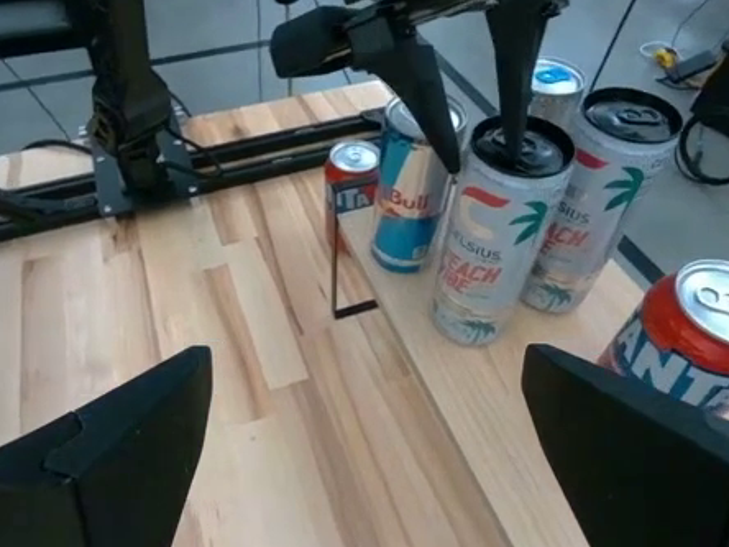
**am i right that pixel (x=46, y=434) is further from camera than the white can at pixel (x=485, y=239)
Return a boolean.**
false

**Which one's further back, pixel (x=628, y=240) or pixel (x=210, y=50)?**
pixel (x=210, y=50)

**Is pixel (x=120, y=537) farther from the camera than pixel (x=582, y=30), or is it the other way around?**
pixel (x=582, y=30)

**Would pixel (x=273, y=539) be farther from the viewpoint than pixel (x=89, y=528)? Return a boolean.**
true

**If you stretched a string from the white can at pixel (x=485, y=239) straight to pixel (x=89, y=528), how long would it be?**
approx. 0.265 metres

